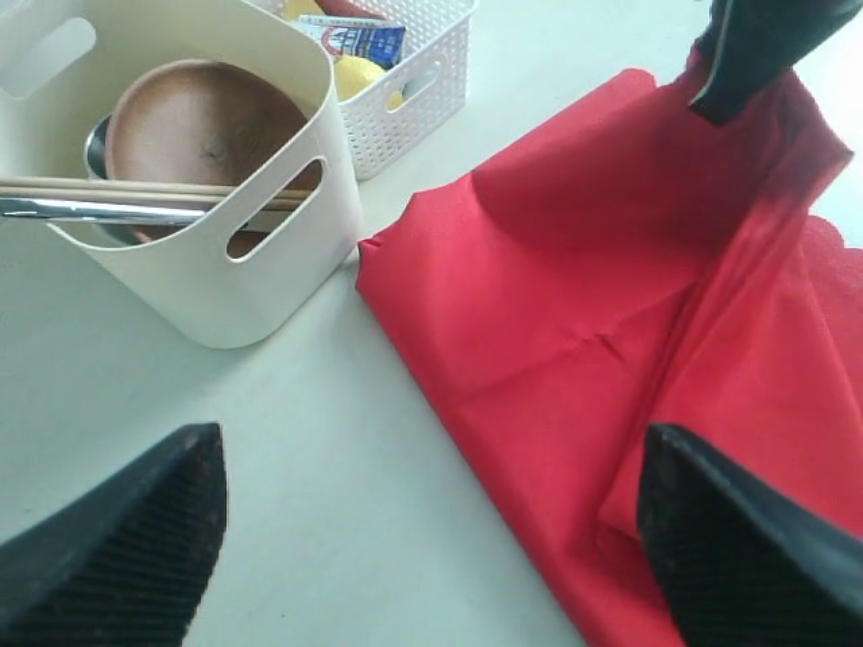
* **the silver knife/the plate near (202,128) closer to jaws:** The silver knife.
